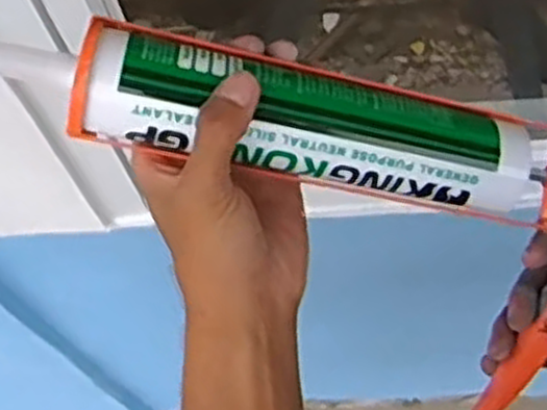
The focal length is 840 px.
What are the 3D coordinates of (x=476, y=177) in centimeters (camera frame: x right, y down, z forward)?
(9.9, -1.4, 40.4)

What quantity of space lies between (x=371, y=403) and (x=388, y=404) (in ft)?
0.12

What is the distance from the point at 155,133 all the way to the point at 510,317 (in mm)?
207

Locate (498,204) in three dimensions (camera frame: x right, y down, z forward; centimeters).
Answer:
(11.2, 0.0, 41.2)

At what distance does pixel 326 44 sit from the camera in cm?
234.6

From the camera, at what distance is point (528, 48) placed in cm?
136.7

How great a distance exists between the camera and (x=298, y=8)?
1.30 m

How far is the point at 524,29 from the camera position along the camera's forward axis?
1358 mm

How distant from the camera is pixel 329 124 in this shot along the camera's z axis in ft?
1.28

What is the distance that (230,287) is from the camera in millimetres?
384

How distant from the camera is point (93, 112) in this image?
376 mm

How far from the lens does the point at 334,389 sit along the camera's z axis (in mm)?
1916

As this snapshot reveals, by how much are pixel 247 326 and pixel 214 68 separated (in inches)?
4.67

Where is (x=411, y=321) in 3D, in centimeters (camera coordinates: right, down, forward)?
(30.7, 25.5, 187.8)

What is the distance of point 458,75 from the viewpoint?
2.31 meters

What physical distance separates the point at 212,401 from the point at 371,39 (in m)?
2.07

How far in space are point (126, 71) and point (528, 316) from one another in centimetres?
23.8
